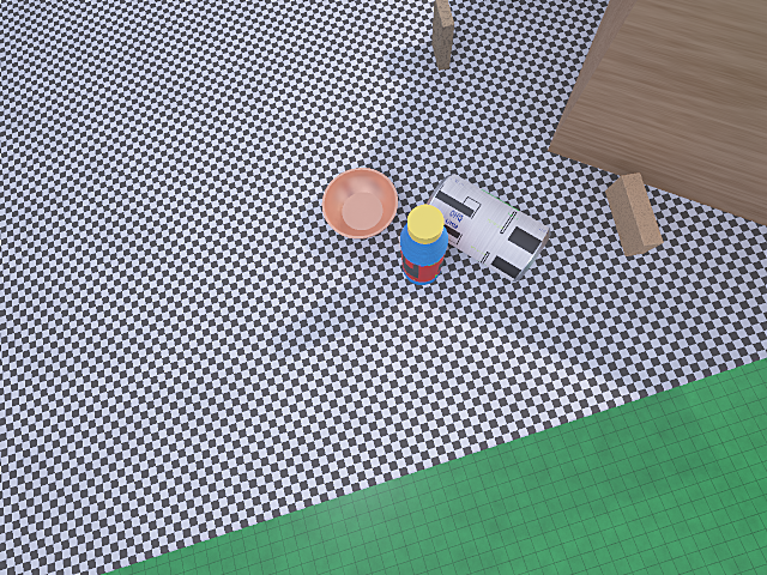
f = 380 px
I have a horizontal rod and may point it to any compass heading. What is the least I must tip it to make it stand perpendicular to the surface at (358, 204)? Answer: 90 deg
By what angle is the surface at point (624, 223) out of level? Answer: 90 deg
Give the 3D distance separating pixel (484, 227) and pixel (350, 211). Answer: 16.2 centimeters
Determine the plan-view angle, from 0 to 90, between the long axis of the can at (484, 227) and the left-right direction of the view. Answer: 35 deg
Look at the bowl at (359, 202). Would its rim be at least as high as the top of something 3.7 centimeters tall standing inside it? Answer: No
